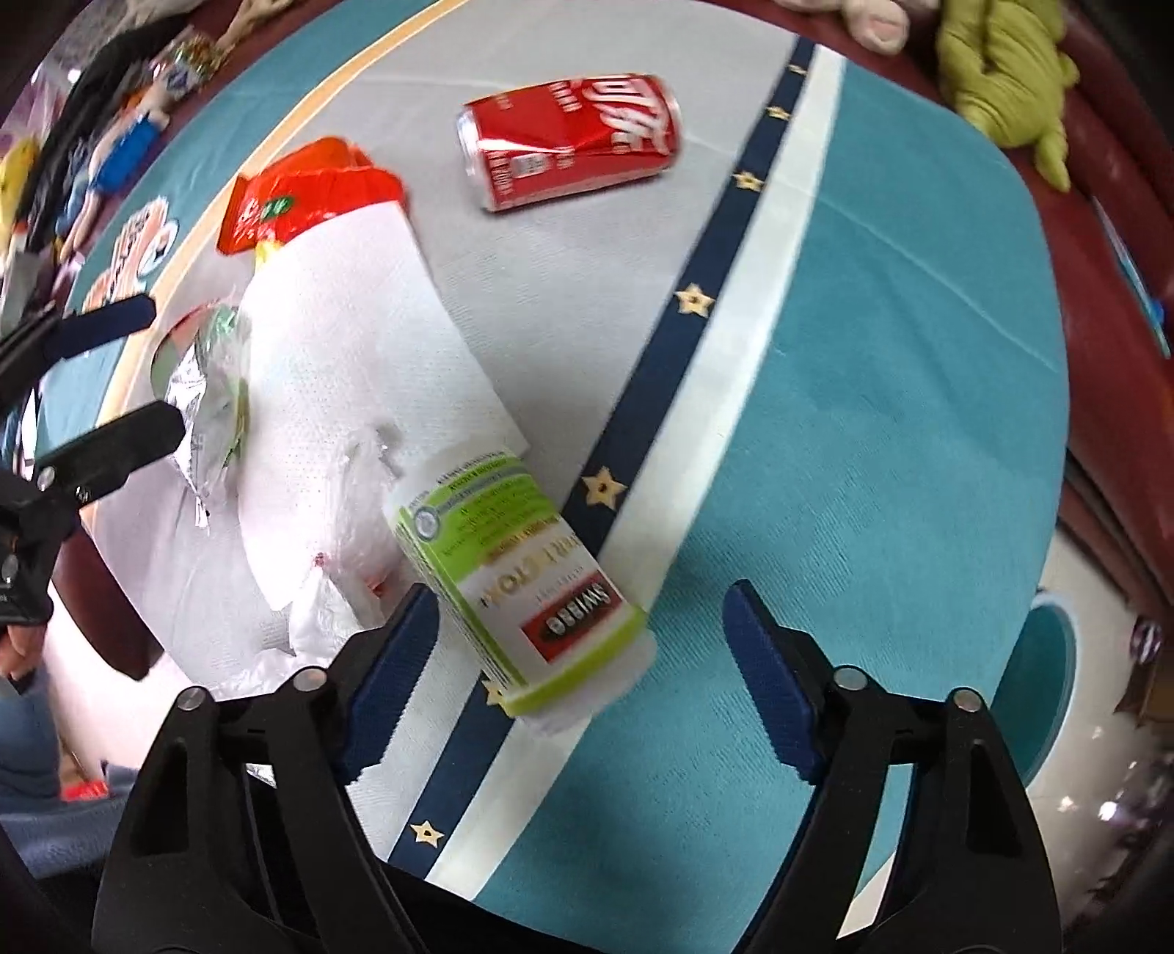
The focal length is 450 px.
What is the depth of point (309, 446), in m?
0.149
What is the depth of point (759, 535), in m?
0.166
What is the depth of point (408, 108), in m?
0.211
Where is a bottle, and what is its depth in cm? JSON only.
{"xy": [560, 641], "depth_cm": 11.8}
